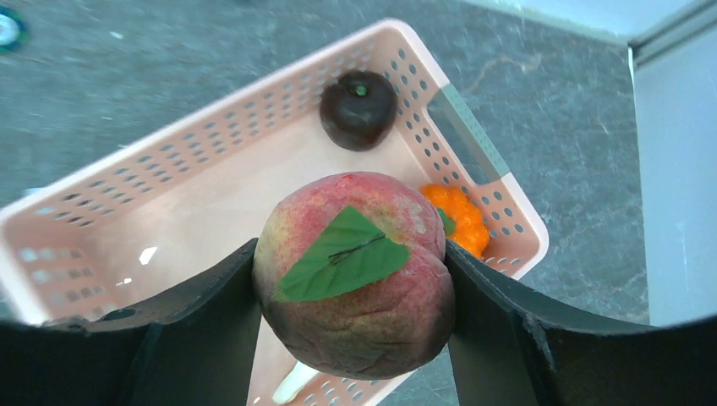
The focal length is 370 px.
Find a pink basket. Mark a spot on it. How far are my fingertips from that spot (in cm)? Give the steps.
Where the fingertips would meet: pixel (352, 245), depth ≈ 15.0 cm
Pink basket: pixel (140, 220), depth ≈ 28.2 cm
Forward = object depth - fingertip depth = 28.2 - 15.0 = 13.2 cm
Right of the fingertips ≈ -16.6 cm
Down from the fingertips ≈ -0.4 cm
Total distance = sqrt(forward^2 + right^2 + down^2) = sqrt(13.2^2 + (-16.6)^2 + (-0.4)^2) = 21.2 cm
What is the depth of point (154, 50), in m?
0.308
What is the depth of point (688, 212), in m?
0.397
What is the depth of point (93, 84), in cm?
29.2
